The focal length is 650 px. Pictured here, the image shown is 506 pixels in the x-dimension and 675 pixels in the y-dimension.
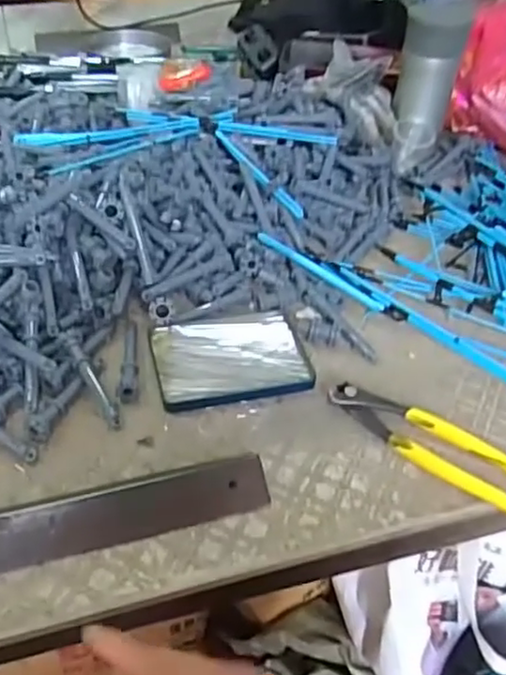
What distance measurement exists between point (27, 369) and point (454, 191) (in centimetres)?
54.2

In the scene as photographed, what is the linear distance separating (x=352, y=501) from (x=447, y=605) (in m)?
0.440

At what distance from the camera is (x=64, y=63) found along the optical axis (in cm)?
96.7

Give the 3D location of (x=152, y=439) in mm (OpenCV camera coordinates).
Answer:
(-77, 78, 490)

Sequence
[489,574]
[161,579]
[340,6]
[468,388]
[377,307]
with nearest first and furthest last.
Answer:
1. [161,579]
2. [468,388]
3. [377,307]
4. [489,574]
5. [340,6]

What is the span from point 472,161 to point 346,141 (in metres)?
0.185

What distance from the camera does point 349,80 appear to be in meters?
0.822

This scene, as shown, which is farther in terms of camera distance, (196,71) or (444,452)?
(196,71)

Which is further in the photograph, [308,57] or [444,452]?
[308,57]

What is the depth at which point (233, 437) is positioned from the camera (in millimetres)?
496

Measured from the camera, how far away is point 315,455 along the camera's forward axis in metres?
0.489

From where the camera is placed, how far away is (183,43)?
43.78 inches

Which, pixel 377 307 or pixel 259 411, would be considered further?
pixel 377 307

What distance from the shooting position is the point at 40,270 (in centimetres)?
55.9

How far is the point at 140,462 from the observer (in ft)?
1.542

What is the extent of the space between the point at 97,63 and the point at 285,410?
722mm

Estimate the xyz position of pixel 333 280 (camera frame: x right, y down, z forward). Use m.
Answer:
(0.076, -0.054, 0.628)

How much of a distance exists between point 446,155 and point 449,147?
0.015 meters

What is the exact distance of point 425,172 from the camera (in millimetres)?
820

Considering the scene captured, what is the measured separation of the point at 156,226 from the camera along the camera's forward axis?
614 millimetres

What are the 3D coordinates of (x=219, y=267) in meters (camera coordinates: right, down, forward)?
(-0.033, -0.066, 0.621)

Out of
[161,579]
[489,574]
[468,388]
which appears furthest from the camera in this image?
[489,574]

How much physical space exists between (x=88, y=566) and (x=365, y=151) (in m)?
0.569
